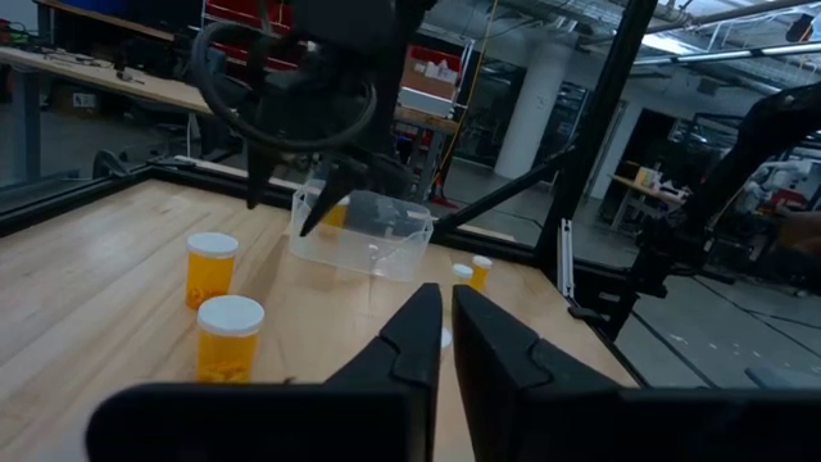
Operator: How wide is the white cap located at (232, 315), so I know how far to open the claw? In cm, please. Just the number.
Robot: 4.3
